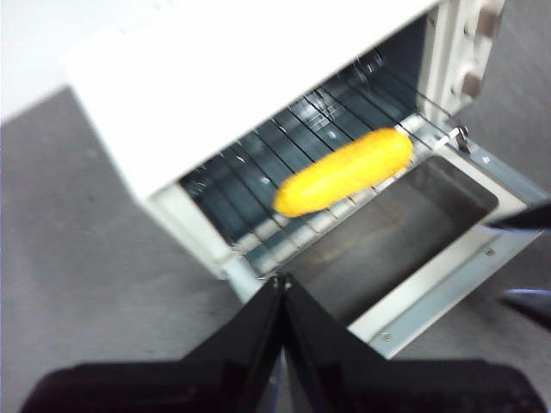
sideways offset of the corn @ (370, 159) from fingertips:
Right by 3.2 inches.
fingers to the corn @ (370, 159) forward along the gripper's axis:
10.1 inches.
